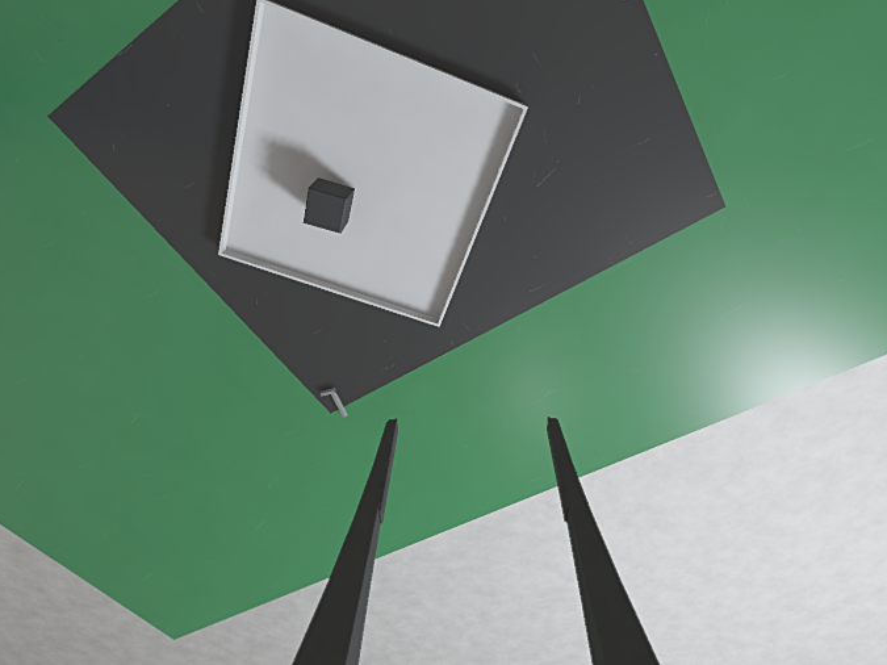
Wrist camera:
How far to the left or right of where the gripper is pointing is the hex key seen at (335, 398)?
left: 128mm

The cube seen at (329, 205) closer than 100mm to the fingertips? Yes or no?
no

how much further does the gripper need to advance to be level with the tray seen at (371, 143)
280mm

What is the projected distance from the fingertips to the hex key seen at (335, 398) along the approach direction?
276mm

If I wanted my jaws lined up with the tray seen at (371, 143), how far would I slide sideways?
left: 73mm

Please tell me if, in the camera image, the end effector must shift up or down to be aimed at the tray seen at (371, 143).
up

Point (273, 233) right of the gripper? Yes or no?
no

